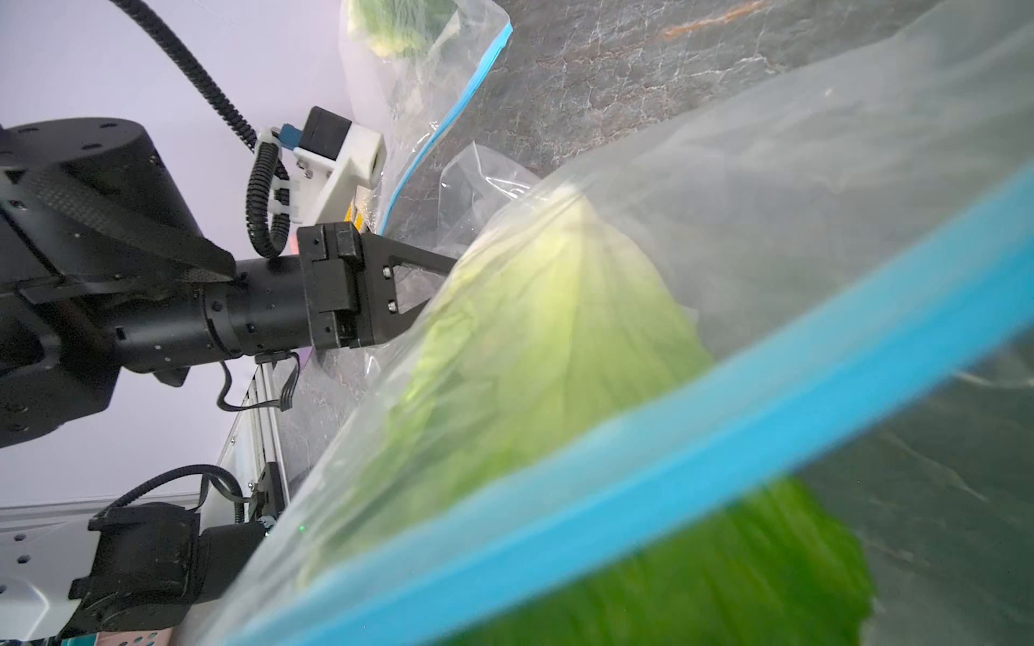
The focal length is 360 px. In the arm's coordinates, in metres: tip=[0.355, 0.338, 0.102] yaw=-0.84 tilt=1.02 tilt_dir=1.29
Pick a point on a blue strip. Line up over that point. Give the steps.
Blue strip: pixel (497, 46)
Going straight down, the gripper lands at: (655, 494)
Error right in the picture ≈ -0.057 m
Error up in the picture ≈ 0.255 m
Picture right, in the arm's axes = (cos(yaw), sin(yaw)) = (cos(-0.84), sin(-0.84)) = (0.667, -0.745)
Picture up, in the arm's axes = (-sin(yaw), cos(yaw)) = (0.745, 0.667)
Move = error right × picture right + error up × picture up = -0.057 × (0.667, -0.745) + 0.255 × (0.745, 0.667) = (0.152, 0.213) m
Target = tip + move = (0.355, 0.338) + (0.152, 0.213) = (0.507, 0.551) m
Distance to move = √(0.152² + 0.213²) = 0.262 m
Lined up before moving (within 0.02 m)? 0.262 ≥ 0.02, so no
